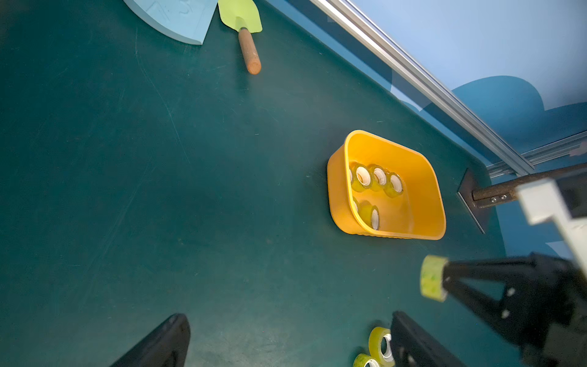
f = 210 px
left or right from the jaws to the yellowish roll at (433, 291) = right
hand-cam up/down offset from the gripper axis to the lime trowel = 0.191 meters up
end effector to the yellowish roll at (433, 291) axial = 0.080 meters
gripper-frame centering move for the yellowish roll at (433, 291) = 0.143 meters to the right and 0.085 meters down
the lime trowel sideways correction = 0.086 meters to the left
